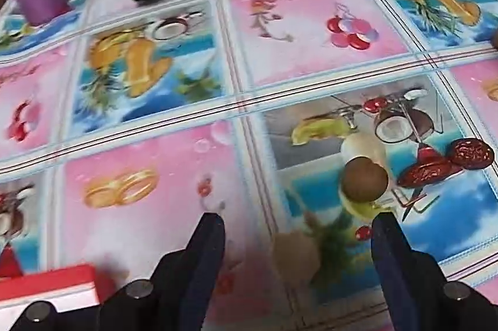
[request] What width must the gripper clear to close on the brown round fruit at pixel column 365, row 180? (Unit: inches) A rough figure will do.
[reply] About 1 inch, judging by the image.
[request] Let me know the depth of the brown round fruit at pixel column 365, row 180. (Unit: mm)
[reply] About 186 millimetres from the camera.
